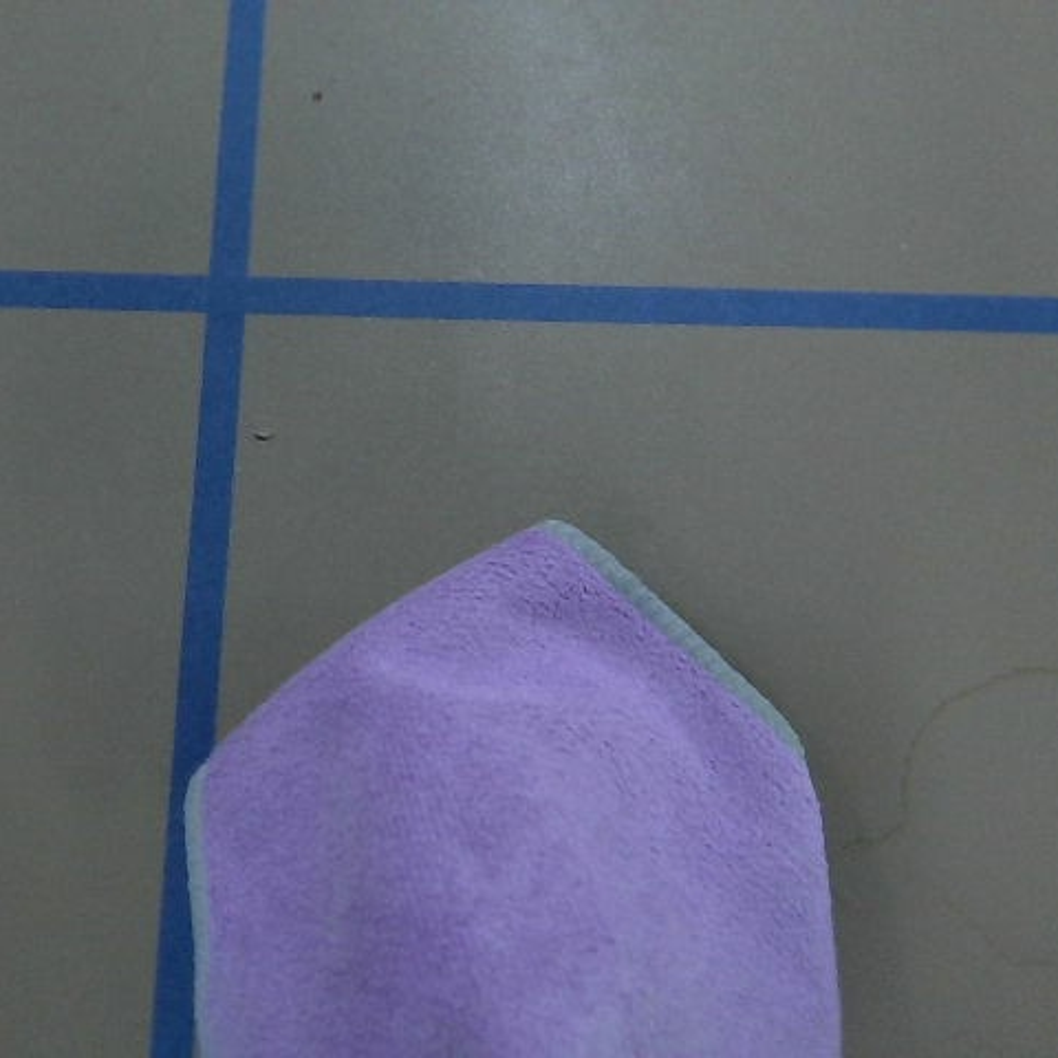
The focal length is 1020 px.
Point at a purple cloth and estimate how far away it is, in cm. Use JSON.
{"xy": [503, 832], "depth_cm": 18.5}
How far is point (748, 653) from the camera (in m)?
0.254
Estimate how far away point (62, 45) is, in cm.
27.7
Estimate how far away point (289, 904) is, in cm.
22.0
